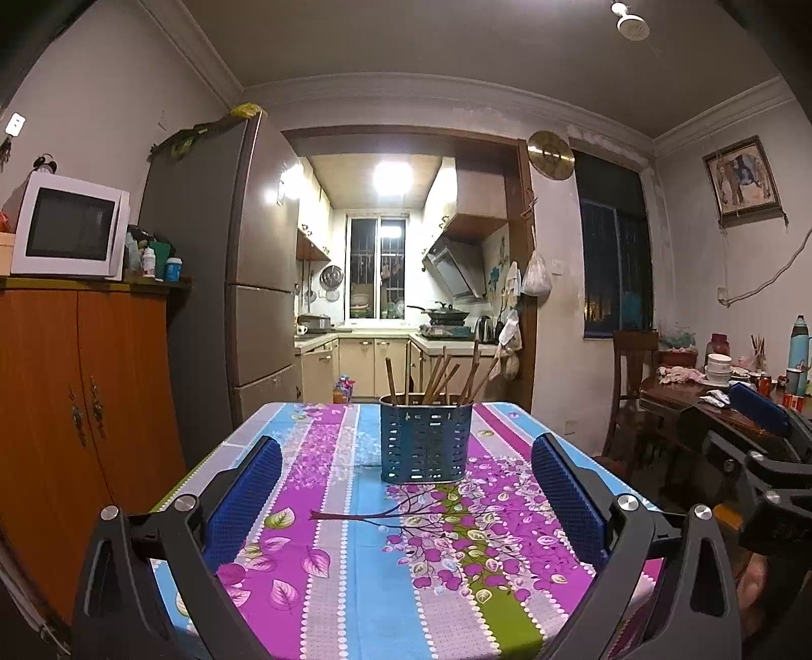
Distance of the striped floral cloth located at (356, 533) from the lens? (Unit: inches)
13.9 in.
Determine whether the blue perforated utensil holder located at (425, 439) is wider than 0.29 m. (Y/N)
N.
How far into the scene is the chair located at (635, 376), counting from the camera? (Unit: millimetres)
1708 mm.
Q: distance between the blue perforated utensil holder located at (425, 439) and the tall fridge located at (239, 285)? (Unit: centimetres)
82.8 cm.
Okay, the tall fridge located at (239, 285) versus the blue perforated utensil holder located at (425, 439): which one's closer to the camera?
The blue perforated utensil holder.
